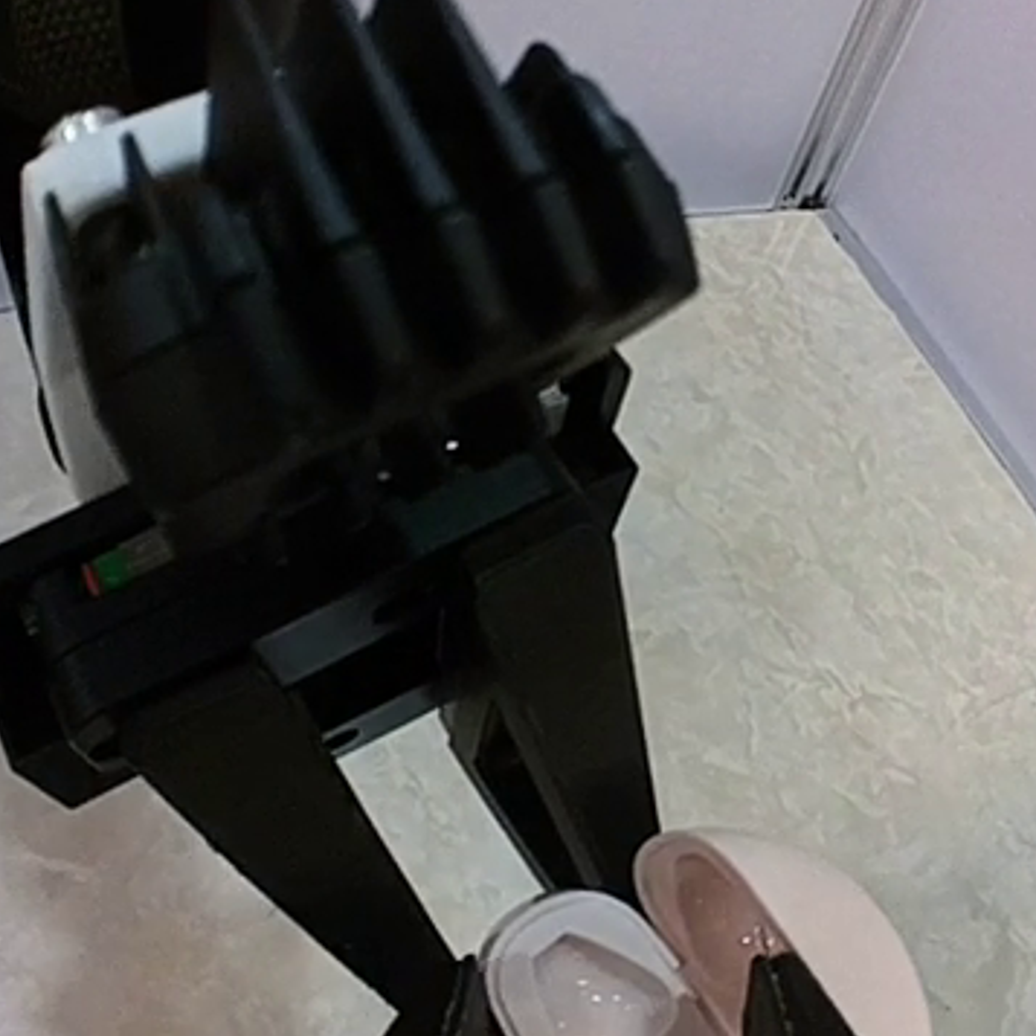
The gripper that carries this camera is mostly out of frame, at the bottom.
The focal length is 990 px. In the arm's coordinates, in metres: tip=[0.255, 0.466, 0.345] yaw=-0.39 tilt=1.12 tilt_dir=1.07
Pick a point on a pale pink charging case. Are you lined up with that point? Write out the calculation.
Pale pink charging case: pixel (619, 1011)
Where the gripper would land if it went straight down: (598, 1013)
Offset right in the picture ≈ 0.002 m
Offset up in the picture ≈ 0.001 m
Picture right, in the arm's axes = (cos(yaw), sin(yaw)) = (cos(-0.39), sin(-0.39)) = (0.925, -0.380)
Picture up, in the arm's axes = (-sin(yaw), cos(yaw)) = (0.380, 0.925)
Move = offset right · picture right + offset up · picture up = 0.002 · (0.925, -0.380) + 0.001 · (0.380, 0.925) = (0.002, 0.000) m
New position = tip + move = (0.255, 0.466) + (0.002, 0.000) = (0.257, 0.466) m
Length of the move = √(0.002² + 0.000²) = 0.002 m
Lined up (within 0.02 m)? 0.002 < 0.02, so yes
